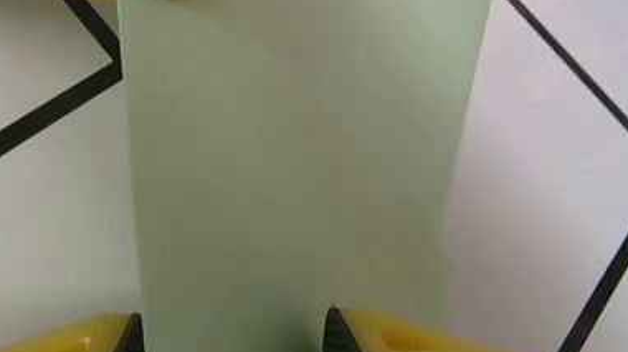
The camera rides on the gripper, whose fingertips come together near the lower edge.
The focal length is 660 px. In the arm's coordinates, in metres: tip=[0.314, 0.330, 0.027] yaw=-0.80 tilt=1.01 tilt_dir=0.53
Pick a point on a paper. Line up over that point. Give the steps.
Paper: pixel (294, 215)
Going straight down, the gripper lands at: (235, 347)
Error right in the picture ~ 0.010 m
Error up in the picture ~ 0.021 m
Picture right, in the arm's axes = (cos(yaw), sin(yaw)) = (cos(-0.80), sin(-0.80)) = (0.697, -0.717)
Picture up, in the arm's axes = (-sin(yaw), cos(yaw)) = (0.717, 0.697)
Move = error right * picture right + error up * picture up = 0.010 * (0.697, -0.717) + 0.021 * (0.717, 0.697) = (0.022, 0.007) m
Goal = tip + move = (0.314, 0.330) + (0.022, 0.007) = (0.336, 0.337) m
Distance to move = sqrt(0.022**2 + 0.007**2) = 0.023 m
Lined up before the move (within 0.02 m)? 0.023 >= 0.02, so no
